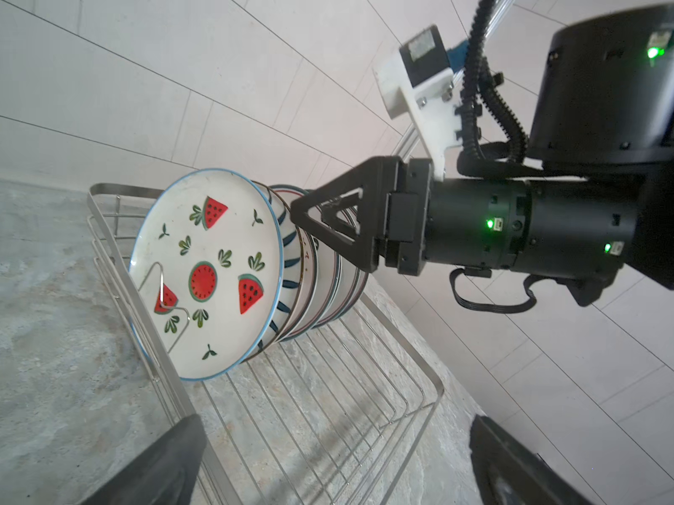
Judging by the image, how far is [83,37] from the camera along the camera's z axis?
14.43 inches

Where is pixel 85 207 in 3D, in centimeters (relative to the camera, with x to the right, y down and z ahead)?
(-37.3, -6.1, 42.0)

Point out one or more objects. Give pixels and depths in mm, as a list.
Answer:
- white watermelon plate (208, 275): 301 mm

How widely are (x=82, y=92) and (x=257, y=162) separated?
284 millimetres

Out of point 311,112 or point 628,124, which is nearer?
point 628,124

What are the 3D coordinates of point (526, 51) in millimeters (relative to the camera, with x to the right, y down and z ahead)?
(440, -435, 687)

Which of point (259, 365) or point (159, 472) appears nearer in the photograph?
point (159, 472)

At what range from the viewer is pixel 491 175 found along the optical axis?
0.618 feet

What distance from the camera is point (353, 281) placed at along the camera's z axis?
1.295ft

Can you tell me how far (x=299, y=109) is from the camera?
23.65 inches

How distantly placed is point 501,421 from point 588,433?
16.3 centimetres

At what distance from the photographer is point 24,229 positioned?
13.54 inches

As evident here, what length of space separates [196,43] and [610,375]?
0.93 m

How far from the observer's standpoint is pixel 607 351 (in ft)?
1.85

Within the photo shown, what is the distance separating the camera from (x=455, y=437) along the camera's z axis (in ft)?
1.66

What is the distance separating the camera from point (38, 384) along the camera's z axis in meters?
0.24

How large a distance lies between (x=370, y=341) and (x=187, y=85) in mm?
535

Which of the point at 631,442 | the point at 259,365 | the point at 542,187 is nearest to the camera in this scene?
the point at 542,187
